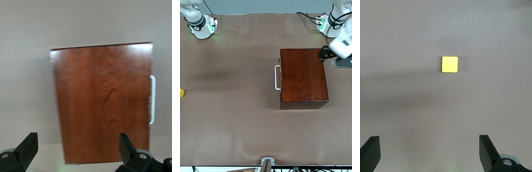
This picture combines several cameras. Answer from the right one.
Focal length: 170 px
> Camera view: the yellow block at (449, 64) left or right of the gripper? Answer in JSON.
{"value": "right"}
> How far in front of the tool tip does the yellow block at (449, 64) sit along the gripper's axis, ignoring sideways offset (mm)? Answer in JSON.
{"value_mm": 383}
